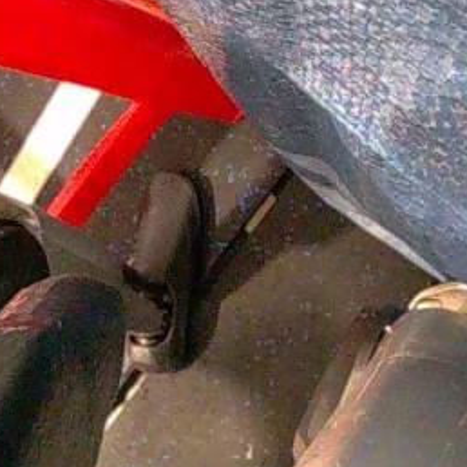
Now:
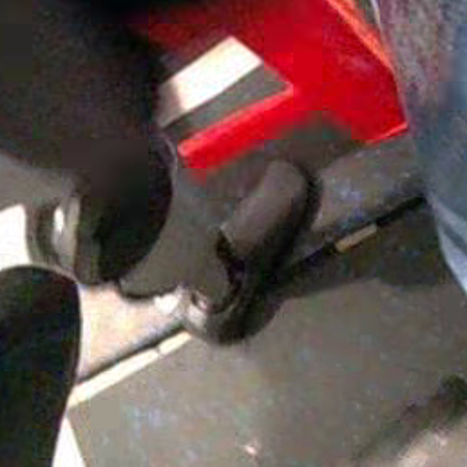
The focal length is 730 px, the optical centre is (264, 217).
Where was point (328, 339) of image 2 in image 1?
[274, 320]
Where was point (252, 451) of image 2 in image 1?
[251, 457]
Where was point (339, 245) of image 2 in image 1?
[248, 227]
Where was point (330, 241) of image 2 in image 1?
[238, 228]
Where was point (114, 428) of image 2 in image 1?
out of view
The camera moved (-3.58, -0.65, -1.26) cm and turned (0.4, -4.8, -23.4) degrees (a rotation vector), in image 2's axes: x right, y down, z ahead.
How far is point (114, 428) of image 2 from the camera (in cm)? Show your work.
Match in image 1: out of view, so can't triangulate
Depth by eye: about 75.9 cm
